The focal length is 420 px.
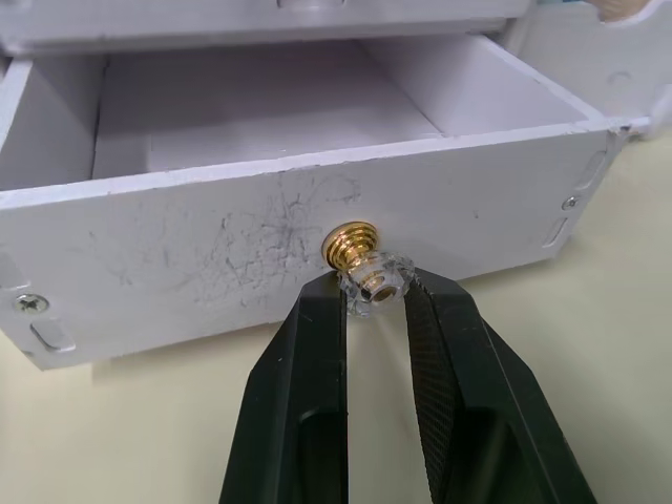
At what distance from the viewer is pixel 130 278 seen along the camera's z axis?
8.2 centimetres

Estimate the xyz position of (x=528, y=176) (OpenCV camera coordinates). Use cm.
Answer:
(4.6, -1.7, 9.8)

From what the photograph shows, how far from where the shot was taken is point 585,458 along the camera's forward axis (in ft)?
0.32

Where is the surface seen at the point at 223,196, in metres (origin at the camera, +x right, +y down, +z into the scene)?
(-0.020, -0.010, 0.076)

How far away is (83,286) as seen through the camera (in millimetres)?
80

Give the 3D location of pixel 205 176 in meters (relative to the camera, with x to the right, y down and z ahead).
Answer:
(-0.023, -0.013, 0.074)

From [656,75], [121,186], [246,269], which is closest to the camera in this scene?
[121,186]

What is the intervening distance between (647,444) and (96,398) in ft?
0.45

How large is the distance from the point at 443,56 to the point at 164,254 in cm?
12.6

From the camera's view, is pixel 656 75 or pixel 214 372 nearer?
pixel 214 372

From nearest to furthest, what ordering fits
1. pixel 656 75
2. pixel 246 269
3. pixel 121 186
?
1. pixel 121 186
2. pixel 246 269
3. pixel 656 75

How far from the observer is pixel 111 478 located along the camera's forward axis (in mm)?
89

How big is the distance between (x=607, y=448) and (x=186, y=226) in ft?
0.36

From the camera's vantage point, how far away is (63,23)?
0.09 metres

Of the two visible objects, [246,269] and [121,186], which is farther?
[246,269]

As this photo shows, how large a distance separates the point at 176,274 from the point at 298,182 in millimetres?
32

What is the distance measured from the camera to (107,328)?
8.9 cm

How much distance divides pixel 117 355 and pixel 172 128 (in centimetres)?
8.8

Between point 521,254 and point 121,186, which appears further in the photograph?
point 521,254

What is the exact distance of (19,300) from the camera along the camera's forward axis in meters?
0.08

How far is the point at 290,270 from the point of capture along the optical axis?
95 mm

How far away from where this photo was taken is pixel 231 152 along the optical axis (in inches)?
5.65

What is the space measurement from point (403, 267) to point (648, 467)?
7.6cm
